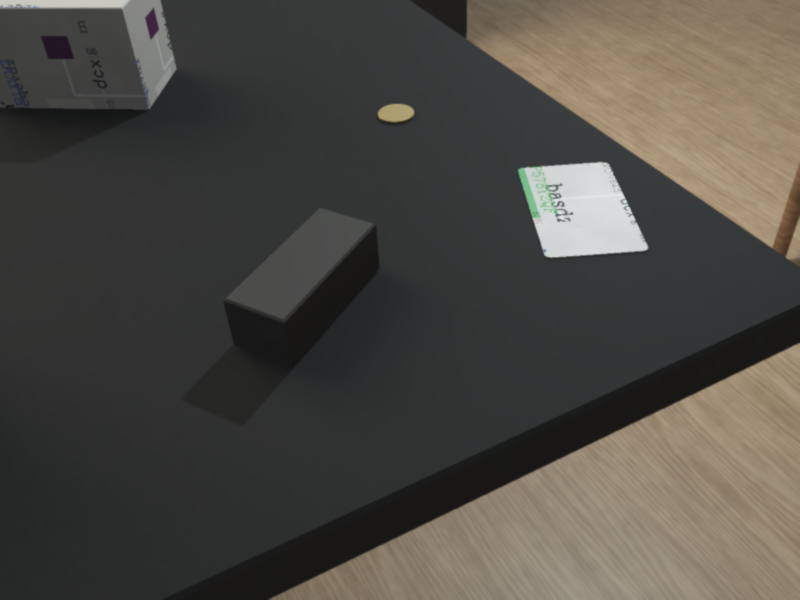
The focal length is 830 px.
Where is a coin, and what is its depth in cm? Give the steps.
Pixel: (396, 114)
Opposite edges: (378, 114), (413, 114)
Span in the image = 413 − 378 = 35 px
Actual span ≈ 2.3 cm
Depth = focal length × actual span ÷ span in the image = 830 × 2.3 ÷ 35 = 54.5 cm
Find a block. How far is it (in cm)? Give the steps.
Pixel: (303, 286)
Opposite edges: (245, 348), (358, 219)
Span in the image = √((358 − 245)² + (348 − 219)²) = 171 px
Actual span ≈ 8.5 cm
Depth = focal length × actual span ÷ span in the image = 830 × 8.5 ÷ 171 = 41.3 cm
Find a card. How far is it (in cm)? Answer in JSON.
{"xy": [580, 211], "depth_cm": 46.0}
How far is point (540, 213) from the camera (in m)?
0.46
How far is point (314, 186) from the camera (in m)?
0.49
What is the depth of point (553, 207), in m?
0.46
